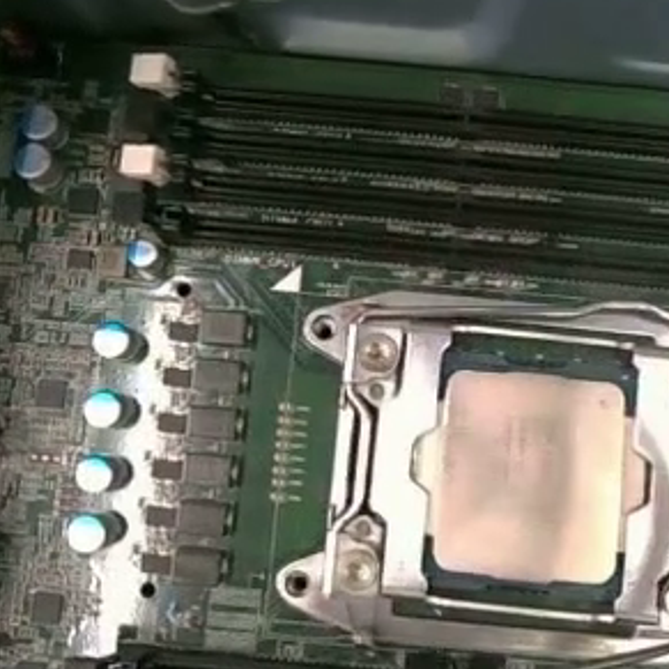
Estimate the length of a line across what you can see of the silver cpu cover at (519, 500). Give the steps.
Physical size ≈ 7.5 cm
Endpoints: (510, 655), (532, 306)
Size in pixels = √((532 - 510)² + (655 - 306)²) = 350 px
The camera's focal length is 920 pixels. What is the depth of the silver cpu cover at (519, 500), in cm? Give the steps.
Depth = focal length · physical size / size in pixels = 920 · 7.5 / 350 = 19.7 cm
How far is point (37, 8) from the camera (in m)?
0.199
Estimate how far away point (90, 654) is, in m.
0.194
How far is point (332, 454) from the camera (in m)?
0.199
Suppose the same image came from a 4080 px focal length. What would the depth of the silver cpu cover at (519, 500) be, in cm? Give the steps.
Depth = focal length · physical size / size in pixels = 4080 · 7.5 / 350 = 87.4 cm
